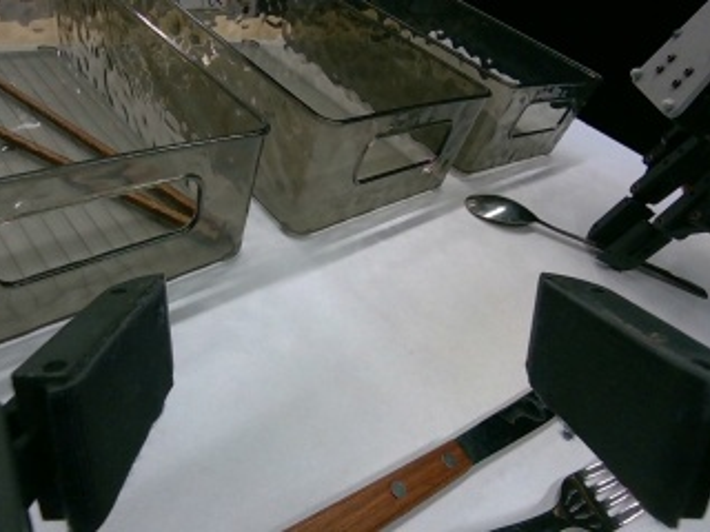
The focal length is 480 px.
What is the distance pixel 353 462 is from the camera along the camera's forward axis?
192 mm

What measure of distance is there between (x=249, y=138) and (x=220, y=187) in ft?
0.083

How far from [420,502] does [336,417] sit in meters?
0.046

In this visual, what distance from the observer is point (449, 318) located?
0.271 meters

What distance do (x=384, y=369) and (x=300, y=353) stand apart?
0.041 meters

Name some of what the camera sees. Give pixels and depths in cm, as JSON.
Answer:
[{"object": "spoon", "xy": [509, 211], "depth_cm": 36.3}, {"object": "wooden-handled knife", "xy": [398, 493], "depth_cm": 18.0}]

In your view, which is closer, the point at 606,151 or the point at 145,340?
the point at 145,340

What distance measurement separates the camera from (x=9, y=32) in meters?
0.324

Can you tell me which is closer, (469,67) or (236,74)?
(236,74)

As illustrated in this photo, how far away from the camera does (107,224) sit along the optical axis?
23.7 cm

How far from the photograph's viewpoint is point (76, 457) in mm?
59

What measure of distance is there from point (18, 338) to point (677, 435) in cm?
21.1

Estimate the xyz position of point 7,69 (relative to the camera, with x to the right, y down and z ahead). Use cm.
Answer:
(-24.0, -13.6, 31.0)

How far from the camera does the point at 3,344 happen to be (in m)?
0.178

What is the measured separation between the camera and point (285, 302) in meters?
0.241

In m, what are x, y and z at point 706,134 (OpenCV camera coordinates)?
(0.214, -0.081, 0.313)

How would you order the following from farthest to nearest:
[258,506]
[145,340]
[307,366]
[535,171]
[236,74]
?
[535,171]
[236,74]
[307,366]
[258,506]
[145,340]

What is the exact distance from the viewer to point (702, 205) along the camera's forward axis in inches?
11.95
